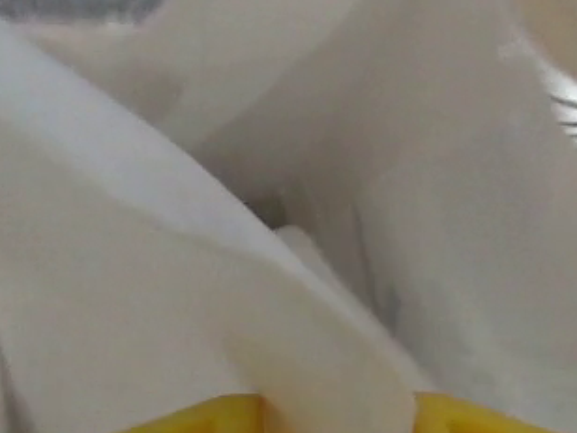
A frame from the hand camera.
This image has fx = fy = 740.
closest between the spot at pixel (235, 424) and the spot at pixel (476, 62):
the spot at pixel (235, 424)
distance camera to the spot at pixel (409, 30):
11.8 centimetres
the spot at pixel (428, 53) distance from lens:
11.5 centimetres
